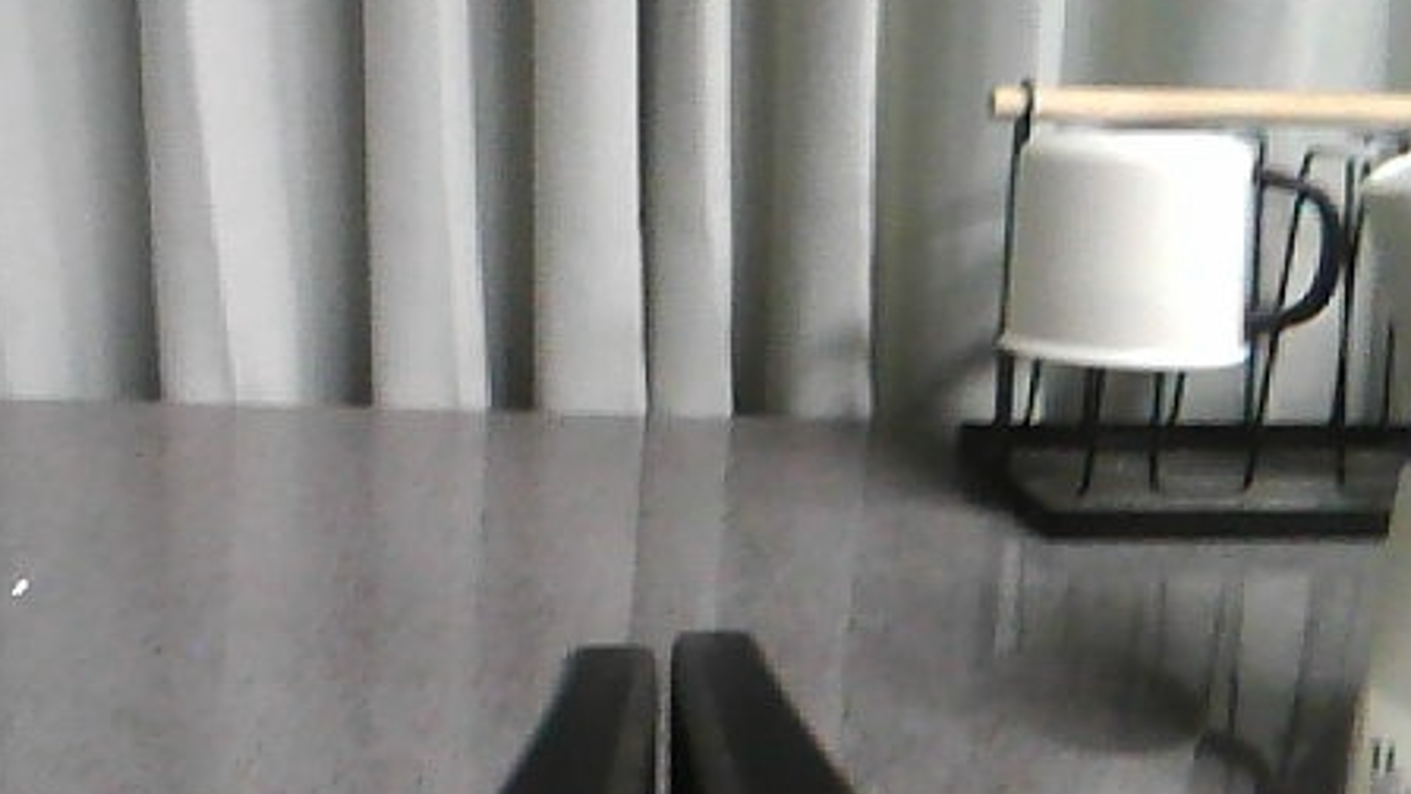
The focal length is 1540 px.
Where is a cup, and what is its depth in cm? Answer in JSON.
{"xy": [1125, 272], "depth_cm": 59.0}
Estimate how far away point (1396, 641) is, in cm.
38.1
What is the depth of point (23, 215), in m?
0.760
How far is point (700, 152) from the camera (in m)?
0.778
